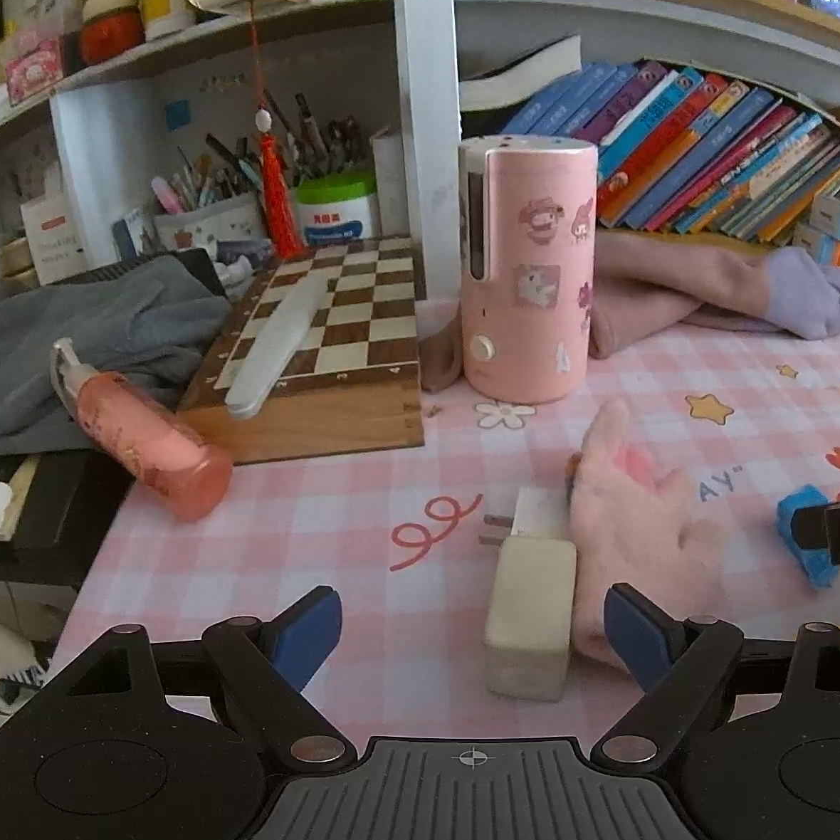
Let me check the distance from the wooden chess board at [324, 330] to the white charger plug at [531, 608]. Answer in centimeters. about 23.6cm
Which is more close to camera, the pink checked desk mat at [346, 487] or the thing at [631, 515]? the thing at [631, 515]
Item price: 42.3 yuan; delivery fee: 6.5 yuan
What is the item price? 42.3 yuan
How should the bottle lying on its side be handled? Grip its body gently, avoiding the pump
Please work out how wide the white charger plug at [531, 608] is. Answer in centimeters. about 3.0cm
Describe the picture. An open black gripper with blue pads faces a pink checked tabletop holding a chessboard box, a tipped bottle, a pink cylinder and a fuzzy pink item, with shelves of books and pens behind.
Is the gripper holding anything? No, its jaws are open and not gripping anything.
